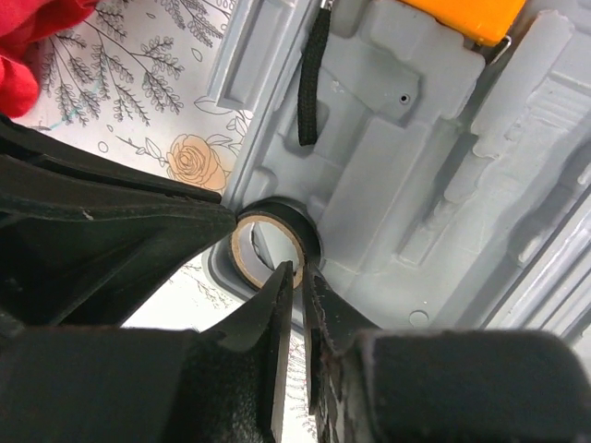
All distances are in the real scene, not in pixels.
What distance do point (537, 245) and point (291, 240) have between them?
0.308ft

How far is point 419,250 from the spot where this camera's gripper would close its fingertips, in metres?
0.052

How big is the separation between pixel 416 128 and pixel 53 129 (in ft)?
0.635

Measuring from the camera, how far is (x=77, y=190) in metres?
0.100

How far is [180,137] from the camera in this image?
180 mm

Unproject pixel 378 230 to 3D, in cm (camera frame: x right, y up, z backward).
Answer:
(3.2, -0.2, -14.7)

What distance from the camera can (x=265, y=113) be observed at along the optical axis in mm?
147

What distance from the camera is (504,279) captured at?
146 mm

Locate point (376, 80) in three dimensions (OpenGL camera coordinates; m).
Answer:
(0.029, 0.055, -0.136)

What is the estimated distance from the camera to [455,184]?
0.453 ft

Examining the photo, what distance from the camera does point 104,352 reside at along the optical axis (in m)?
0.033

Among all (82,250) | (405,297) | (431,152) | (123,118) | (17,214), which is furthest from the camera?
(123,118)

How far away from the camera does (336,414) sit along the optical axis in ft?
0.180

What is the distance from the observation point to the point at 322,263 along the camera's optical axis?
6.42 inches

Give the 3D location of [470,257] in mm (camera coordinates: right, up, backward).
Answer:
(71, -13, -149)

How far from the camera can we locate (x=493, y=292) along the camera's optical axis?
150 millimetres

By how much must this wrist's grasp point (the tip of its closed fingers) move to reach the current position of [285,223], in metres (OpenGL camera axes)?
(-0.005, 0.019, -0.001)

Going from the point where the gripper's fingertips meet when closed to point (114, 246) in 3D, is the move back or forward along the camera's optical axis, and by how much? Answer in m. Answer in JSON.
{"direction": "back", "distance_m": 0.029}

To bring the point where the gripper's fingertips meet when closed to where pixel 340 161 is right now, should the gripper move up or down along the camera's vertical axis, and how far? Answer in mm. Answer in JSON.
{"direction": "up", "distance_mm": 45}

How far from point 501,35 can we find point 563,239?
0.074 m

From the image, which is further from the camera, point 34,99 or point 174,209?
point 34,99

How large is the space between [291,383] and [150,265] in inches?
4.29

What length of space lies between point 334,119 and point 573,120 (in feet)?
0.269

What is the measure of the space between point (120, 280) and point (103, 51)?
0.122 m

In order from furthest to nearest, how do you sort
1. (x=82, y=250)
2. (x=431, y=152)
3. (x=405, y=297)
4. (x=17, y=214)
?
(x=405, y=297) > (x=431, y=152) > (x=82, y=250) > (x=17, y=214)

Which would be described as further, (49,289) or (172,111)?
(172,111)

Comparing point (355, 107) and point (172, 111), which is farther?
point (172, 111)
